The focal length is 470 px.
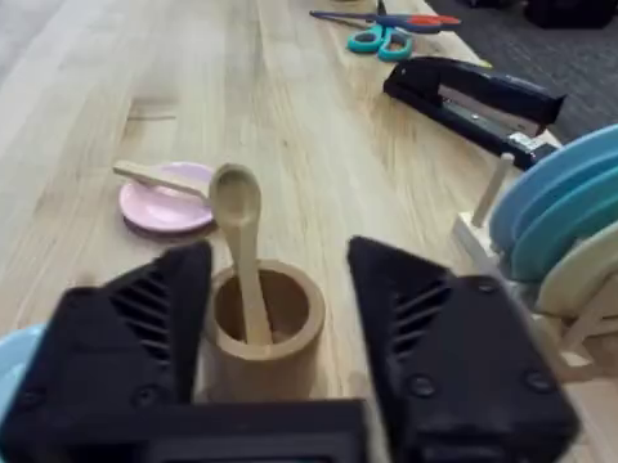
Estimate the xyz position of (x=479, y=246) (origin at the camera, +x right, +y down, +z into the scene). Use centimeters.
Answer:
(11.3, 1.0, 32.2)

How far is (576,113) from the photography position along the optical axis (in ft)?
7.652

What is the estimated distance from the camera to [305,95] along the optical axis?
1.605ft

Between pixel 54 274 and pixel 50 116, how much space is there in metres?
0.205

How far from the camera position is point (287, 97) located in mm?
484

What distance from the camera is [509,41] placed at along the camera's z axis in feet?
9.786

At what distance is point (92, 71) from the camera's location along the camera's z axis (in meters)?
0.494

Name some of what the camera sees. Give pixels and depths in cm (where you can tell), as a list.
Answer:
- brown container (277, 327)
- wooden spoon (241, 245): 22.4 cm

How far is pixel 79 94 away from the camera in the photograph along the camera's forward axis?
0.454m

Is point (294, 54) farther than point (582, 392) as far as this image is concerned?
Yes

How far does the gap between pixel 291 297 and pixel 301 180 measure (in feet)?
0.552

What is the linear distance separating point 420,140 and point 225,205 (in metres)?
0.270

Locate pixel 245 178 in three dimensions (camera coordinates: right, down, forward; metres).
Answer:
(-0.031, -0.026, 0.224)

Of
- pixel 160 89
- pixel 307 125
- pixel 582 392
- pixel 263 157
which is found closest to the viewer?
pixel 582 392

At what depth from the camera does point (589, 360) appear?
10.19 inches

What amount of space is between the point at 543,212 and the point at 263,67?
0.376 metres

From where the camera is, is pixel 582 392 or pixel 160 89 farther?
pixel 160 89

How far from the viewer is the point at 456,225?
34.4 cm
